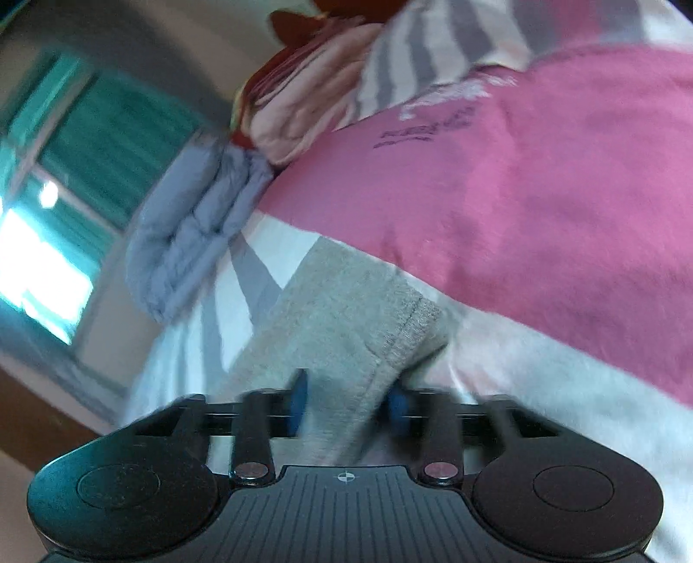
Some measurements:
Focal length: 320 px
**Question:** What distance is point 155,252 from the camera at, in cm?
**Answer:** 74.7 centimeters

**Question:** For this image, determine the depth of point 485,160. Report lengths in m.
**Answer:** 0.167 meters

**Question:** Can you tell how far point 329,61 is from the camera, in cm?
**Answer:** 65.1 centimeters

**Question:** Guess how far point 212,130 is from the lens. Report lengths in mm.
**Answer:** 1379 millimeters

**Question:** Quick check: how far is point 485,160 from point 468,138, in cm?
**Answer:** 3.9 centimeters

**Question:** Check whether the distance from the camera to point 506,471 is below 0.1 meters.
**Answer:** yes

